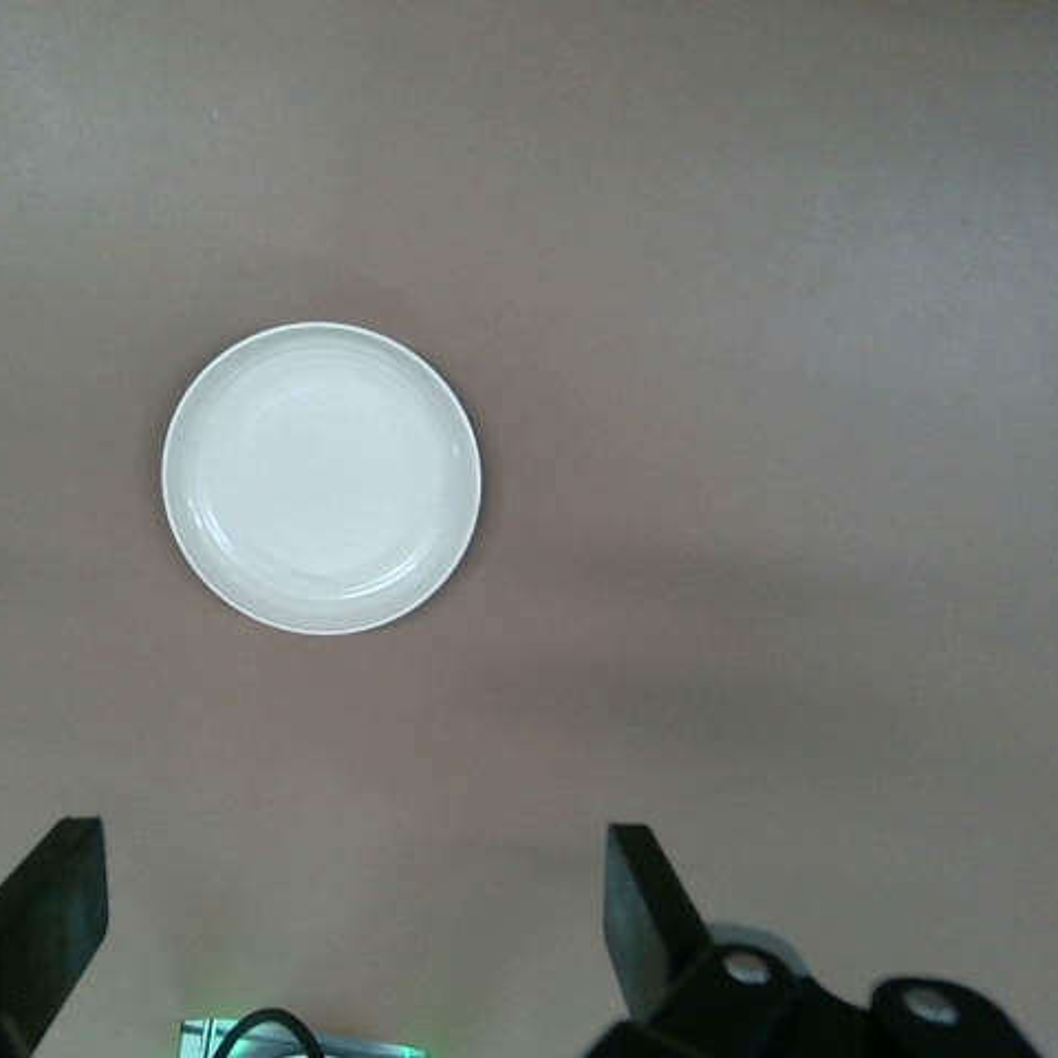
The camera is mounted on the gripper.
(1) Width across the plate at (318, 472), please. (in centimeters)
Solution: About 19.8 cm.
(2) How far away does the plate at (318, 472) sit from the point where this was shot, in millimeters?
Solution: About 551 mm from the camera.
